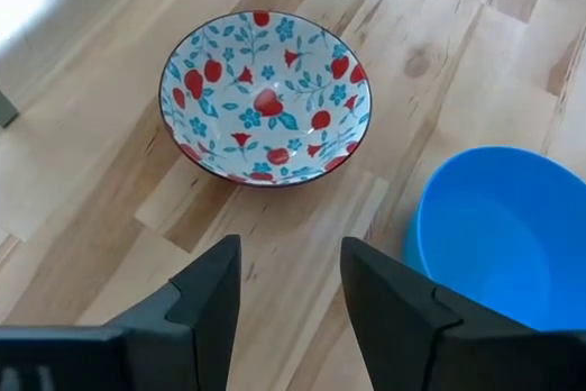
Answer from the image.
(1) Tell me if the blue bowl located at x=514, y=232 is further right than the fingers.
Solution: yes
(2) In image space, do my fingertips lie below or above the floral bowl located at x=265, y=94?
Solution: Below.
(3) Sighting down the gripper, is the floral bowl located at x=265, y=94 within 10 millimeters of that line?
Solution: no
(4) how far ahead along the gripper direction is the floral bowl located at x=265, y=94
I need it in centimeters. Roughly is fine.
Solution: About 17 centimeters.
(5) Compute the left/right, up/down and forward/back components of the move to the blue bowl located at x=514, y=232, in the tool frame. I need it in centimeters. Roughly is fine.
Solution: 16 centimeters right, 5 centimeters down, 12 centimeters forward.
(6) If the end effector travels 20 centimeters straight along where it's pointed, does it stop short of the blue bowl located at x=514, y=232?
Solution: no
